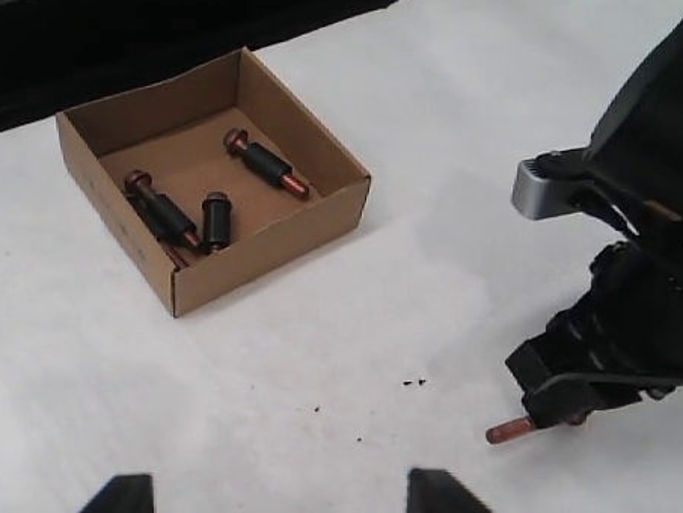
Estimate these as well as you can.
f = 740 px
Prompt: how far is it the box near (269, 237) to the bolt near (510, 432)
Report lengths in cm.
Response: Approximately 17.9 centimetres.

Prompt: If I'm looking through this camera, how far away is the bolt? Report lengths in cm.
Response: Approximately 41.6 centimetres.

Prompt: To pick up the box, how wide is it across? Report lengths in cm.
Response: Approximately 15.7 centimetres.

